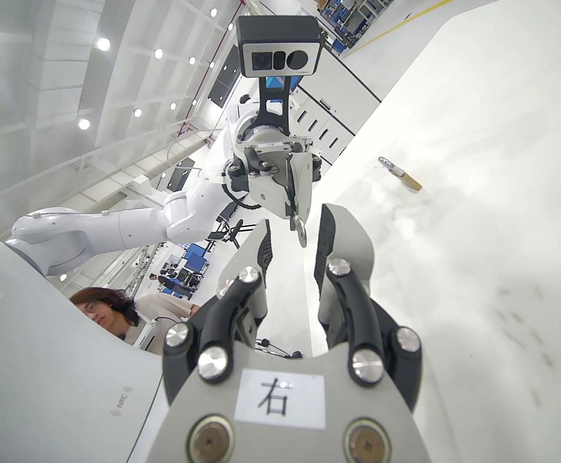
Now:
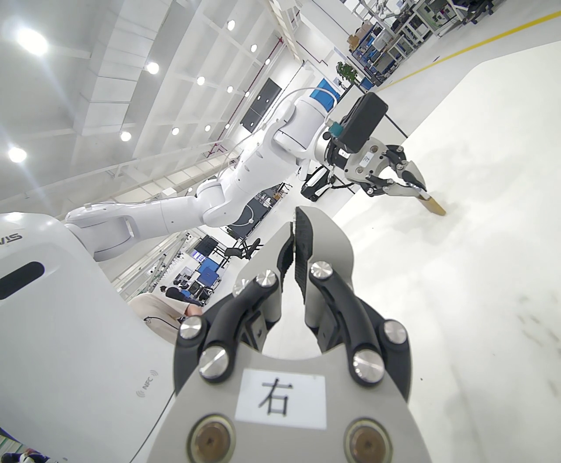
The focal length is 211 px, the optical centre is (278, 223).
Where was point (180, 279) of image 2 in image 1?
[167, 269]
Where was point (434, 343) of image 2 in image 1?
hidden
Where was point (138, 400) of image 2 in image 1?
[114, 418]
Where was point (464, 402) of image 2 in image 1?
[442, 405]
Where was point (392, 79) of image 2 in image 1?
[364, 39]
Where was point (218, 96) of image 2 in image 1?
[180, 69]
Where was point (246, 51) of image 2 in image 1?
[206, 17]
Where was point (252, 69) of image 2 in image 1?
[214, 36]
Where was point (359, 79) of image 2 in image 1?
[330, 41]
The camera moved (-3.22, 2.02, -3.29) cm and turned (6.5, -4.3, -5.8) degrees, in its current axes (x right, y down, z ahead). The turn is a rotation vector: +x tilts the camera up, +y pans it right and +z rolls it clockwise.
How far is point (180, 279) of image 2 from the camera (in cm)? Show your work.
Match in image 1: (167, 269)
Lens distortion: small
With the camera's turn undone = (167, 269) rotated by (-6.5, 4.3, 5.8) degrees = (179, 282)
Disparity in y = 282 - 279 = 3 px, too small to triangulate
Estimated depth ≈ 459.4 cm
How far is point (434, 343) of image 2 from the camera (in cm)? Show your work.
Match in image 1: hidden, so can't triangulate
Estimated depth ≈ 20.4 cm
